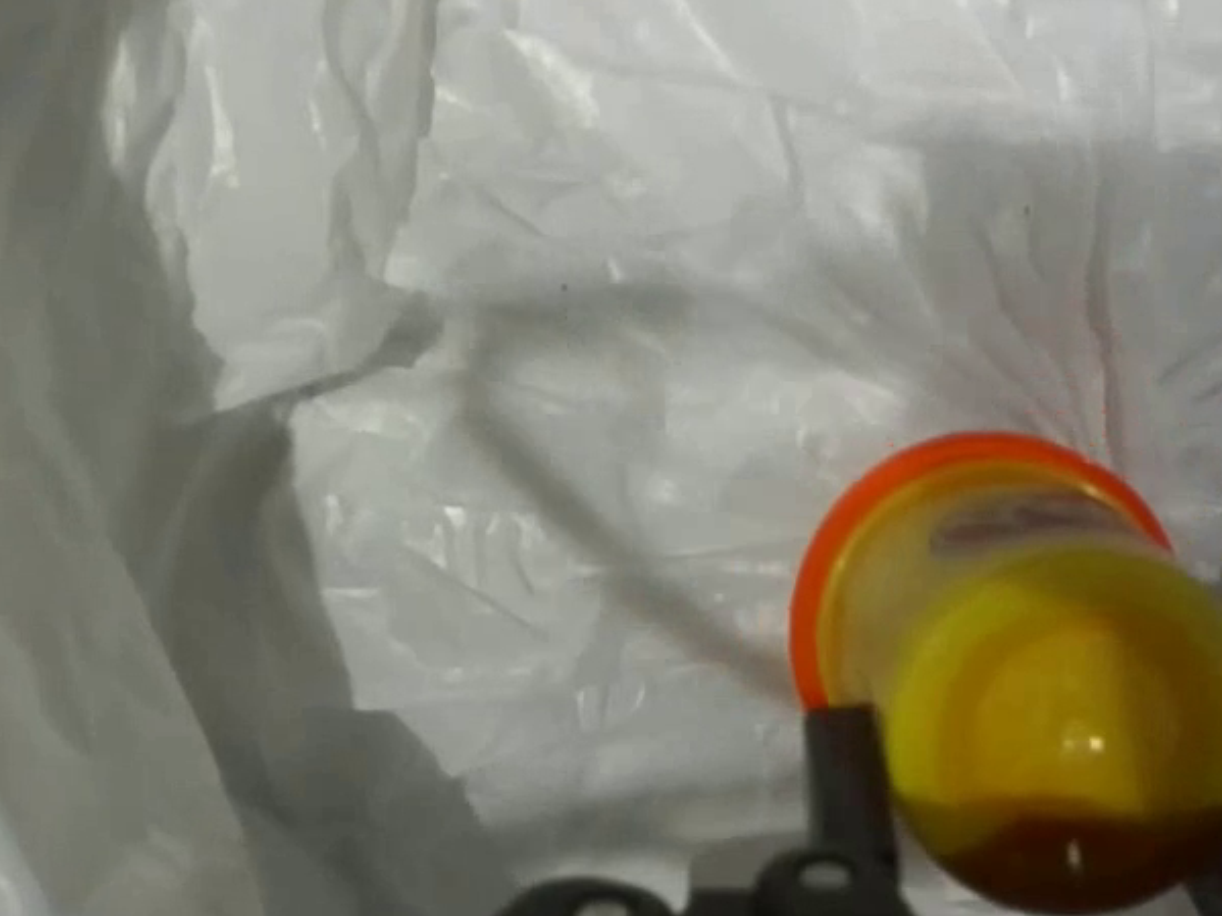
[INFO] the orange-lidded tub measured width: 0.04 m
